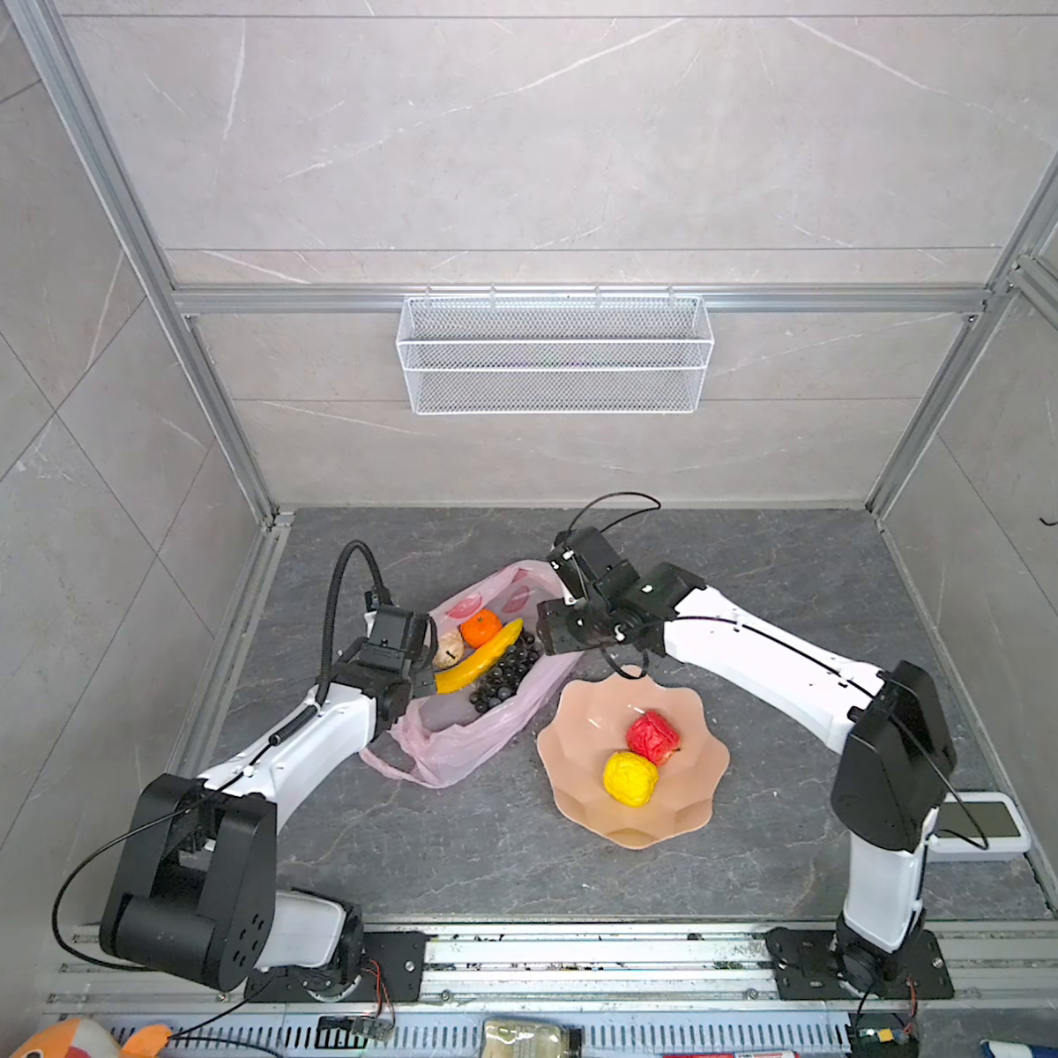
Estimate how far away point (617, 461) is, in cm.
118.1
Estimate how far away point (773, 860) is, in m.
0.831
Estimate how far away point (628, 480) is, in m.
1.217
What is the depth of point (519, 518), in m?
1.223
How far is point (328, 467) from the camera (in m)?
1.211
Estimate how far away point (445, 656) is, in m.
0.945
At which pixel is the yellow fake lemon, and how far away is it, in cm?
(627, 774), 83.8 cm
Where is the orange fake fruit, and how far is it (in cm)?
(480, 627), 100.1 cm
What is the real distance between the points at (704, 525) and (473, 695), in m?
0.547
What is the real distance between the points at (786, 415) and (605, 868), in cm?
78.1
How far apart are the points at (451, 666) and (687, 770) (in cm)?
37.5
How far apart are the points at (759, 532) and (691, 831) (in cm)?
61.1
